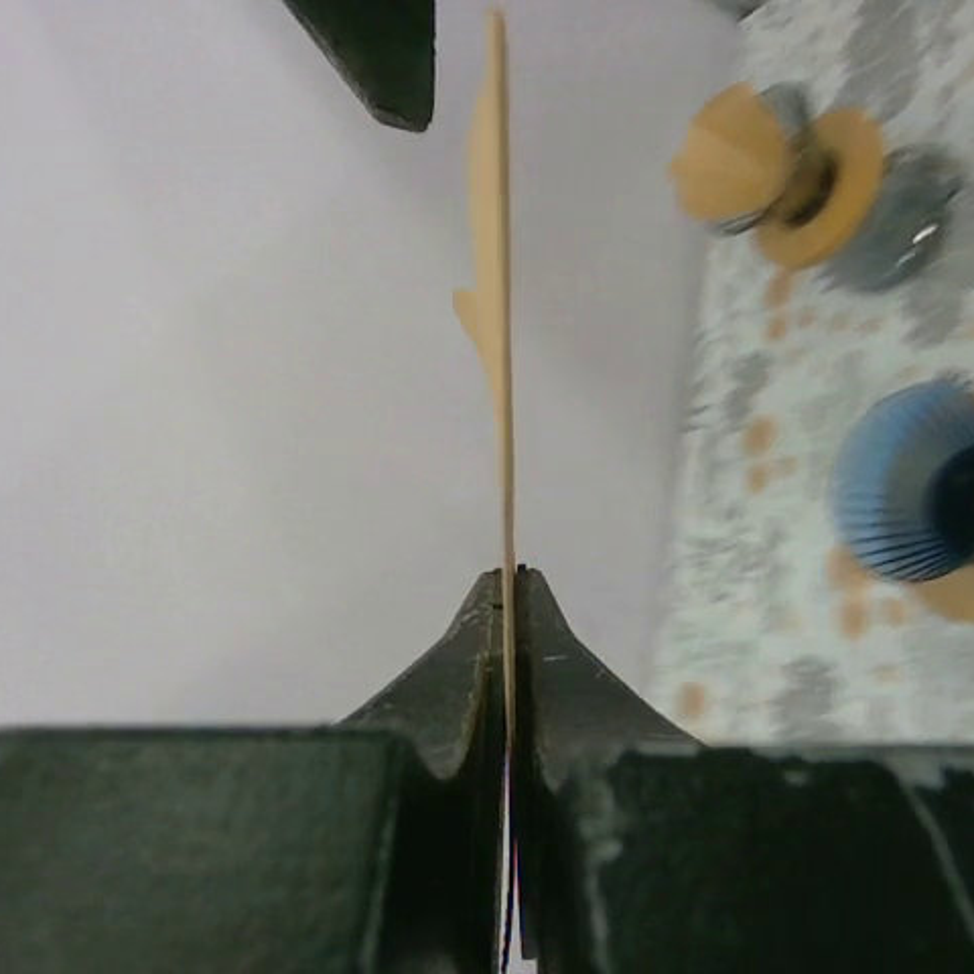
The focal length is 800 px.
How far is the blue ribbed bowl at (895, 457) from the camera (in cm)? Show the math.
True span: about 9.8 cm
Edges: (880, 575), (950, 381)
Span in the image = sqrt((950 - 880)^2 + (575 - 381)^2) = 206 px
Depth = focal length * true span / span in the image = 800 * 9.8 / 206 = 38.1 cm
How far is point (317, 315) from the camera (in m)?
0.703
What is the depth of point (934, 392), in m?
0.379
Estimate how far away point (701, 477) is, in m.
0.815
